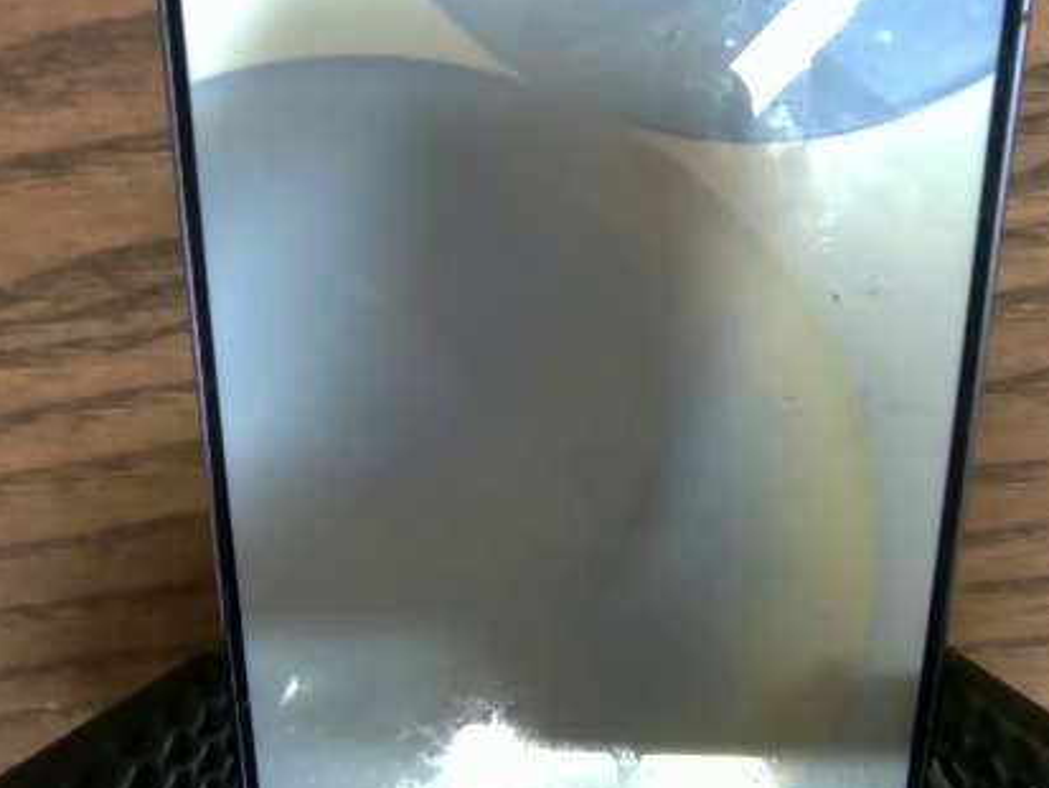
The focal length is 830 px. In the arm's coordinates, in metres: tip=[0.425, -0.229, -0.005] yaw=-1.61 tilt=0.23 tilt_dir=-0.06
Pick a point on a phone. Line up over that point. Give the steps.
Phone: at (595, 179)
Where the gripper would land: (552, 700)
Error right in the picture ~ 0.004 m
Error up in the picture ~ 0.058 m
Picture right, in the arm's axes = (cos(yaw), sin(yaw)) = (cos(-1.61), sin(-1.61)) = (-0.039, -0.999)
Picture up, in the arm's axes = (-sin(yaw), cos(yaw)) = (0.999, -0.039)
Move = error right * picture right + error up * picture up = 0.004 * (-0.039, -0.999) + 0.058 * (0.999, -0.039) = (0.058, -0.006) m
Goal = tip + move = (0.425, -0.229) + (0.058, -0.006) = (0.483, -0.235) m
Length of the move = sqrt(0.058**2 + (-0.006)**2) = 0.058 m
Lined up before the move (within 0.02 m)? 0.058 >= 0.02, so no
